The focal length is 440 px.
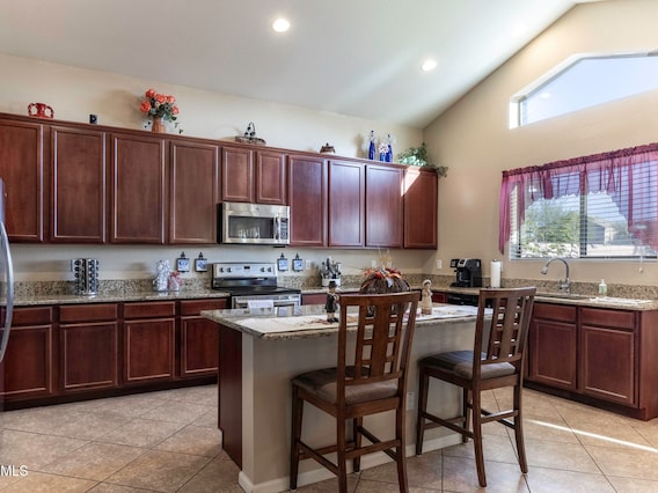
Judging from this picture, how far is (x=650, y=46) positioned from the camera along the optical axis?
4.03 metres

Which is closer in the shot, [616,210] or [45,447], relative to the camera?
[45,447]

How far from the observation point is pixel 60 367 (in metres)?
3.63

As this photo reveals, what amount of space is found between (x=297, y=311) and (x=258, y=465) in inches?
36.3

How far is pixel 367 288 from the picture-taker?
102 inches

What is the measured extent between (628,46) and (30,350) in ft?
19.3

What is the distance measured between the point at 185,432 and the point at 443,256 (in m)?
4.07

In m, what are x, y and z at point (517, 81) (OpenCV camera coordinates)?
(2.15, -1.89, 5.10)

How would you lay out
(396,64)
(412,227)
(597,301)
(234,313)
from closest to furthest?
(234,313), (597,301), (396,64), (412,227)

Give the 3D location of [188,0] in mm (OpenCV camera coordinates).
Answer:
(-1167, -2039, 3612)

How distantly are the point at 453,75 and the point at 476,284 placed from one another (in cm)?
249

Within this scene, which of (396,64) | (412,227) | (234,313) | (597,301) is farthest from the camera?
(412,227)

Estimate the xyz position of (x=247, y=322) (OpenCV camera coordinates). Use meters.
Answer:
(-0.45, 0.42, 2.42)

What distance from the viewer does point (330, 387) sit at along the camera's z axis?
2.16 meters

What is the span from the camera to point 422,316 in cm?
273

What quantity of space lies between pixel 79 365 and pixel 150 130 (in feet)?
7.74

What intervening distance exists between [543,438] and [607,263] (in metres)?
1.99

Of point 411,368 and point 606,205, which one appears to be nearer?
point 411,368

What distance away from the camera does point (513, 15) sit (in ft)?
14.5

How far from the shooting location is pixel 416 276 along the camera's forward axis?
6.30 m

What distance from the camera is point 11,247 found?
12.7 feet

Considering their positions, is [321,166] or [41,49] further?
[321,166]

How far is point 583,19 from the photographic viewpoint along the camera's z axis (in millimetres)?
4467
